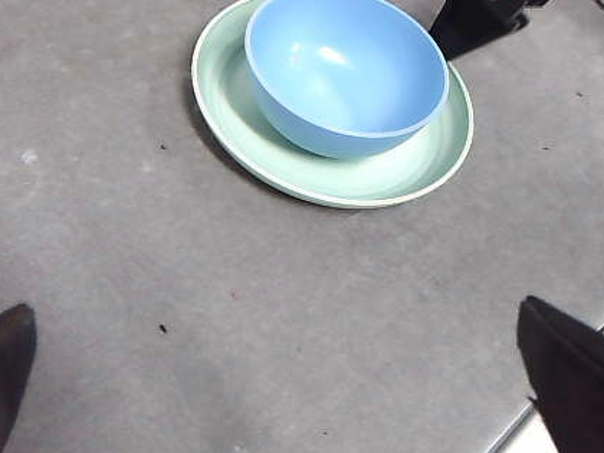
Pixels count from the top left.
Looking at this image, would you say the plate near <389, 179> sits to the right of the gripper?
Answer: Yes.
To drag the plate near <389, 179> across to the blue bowl near <350, 75>, does it go up or down in the image?
Answer: up
Which way — left or right — should the gripper slide to line up with the blue bowl near <350, 75>?
Answer: right
